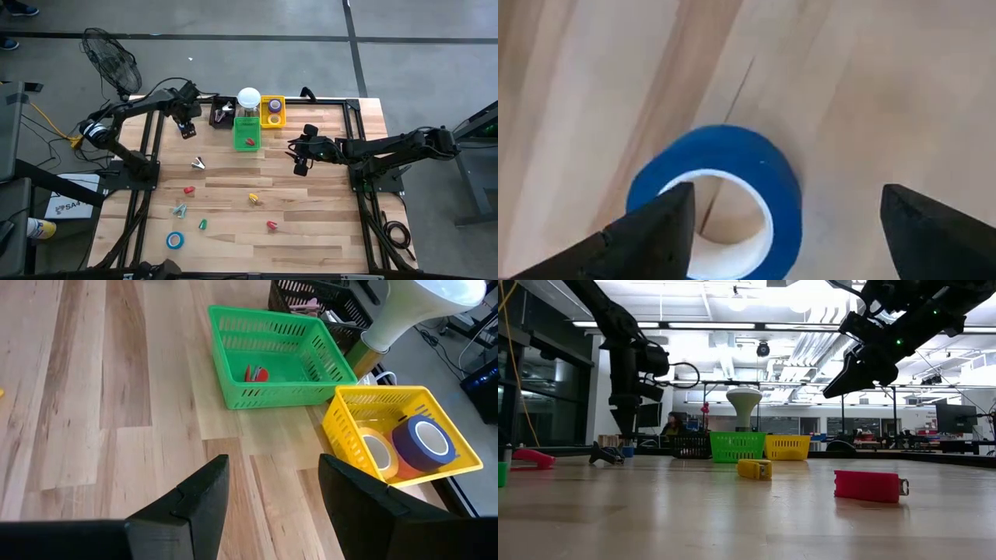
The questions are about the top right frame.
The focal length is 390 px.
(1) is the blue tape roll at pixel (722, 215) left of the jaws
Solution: yes
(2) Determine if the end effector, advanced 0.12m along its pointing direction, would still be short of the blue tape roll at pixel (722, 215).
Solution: no
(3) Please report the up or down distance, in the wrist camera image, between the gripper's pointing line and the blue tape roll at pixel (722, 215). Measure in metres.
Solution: 0.031m down
